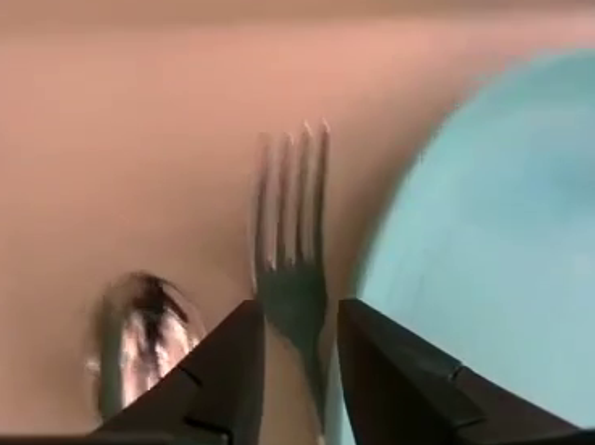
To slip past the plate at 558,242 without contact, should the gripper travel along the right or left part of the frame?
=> Left.
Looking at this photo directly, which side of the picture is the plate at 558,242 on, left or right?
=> Right.
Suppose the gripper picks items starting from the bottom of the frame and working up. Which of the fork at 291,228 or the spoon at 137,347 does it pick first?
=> The spoon.
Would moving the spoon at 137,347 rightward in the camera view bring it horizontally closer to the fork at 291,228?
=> Yes.
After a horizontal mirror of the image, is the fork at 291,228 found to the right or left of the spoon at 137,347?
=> Left.
